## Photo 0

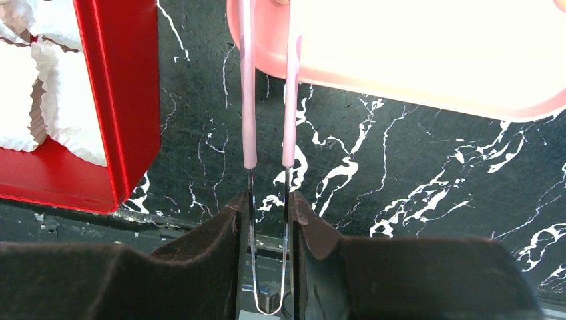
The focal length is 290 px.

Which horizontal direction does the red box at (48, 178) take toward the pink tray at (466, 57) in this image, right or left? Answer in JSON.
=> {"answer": "right"}
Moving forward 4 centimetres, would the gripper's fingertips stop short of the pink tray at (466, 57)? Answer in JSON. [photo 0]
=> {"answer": true}
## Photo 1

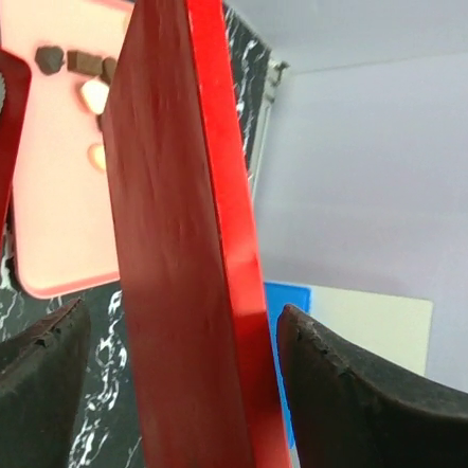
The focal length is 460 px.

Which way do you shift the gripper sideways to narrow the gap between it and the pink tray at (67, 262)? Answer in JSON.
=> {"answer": "left"}
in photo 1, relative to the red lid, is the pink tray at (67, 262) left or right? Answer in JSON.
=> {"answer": "left"}
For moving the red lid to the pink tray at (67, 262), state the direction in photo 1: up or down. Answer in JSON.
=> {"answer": "up"}
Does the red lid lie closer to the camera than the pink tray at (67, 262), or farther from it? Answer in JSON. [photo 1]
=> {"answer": "closer"}
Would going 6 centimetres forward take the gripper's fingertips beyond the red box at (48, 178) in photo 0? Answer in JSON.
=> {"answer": true}
